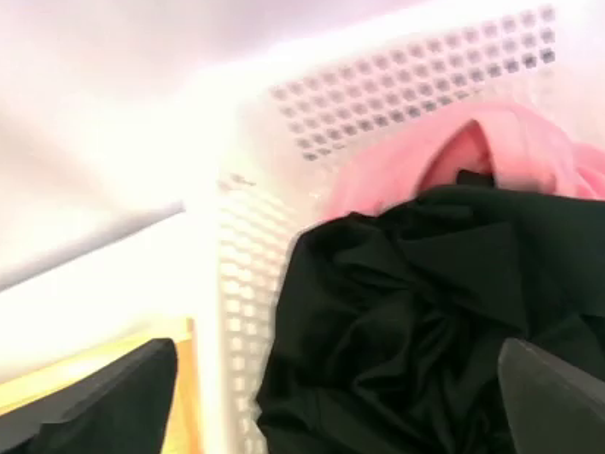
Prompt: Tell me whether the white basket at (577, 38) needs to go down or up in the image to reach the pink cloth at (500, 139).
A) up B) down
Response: B

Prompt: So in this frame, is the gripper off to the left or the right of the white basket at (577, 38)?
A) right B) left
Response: B

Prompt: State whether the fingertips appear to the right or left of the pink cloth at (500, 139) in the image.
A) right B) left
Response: B

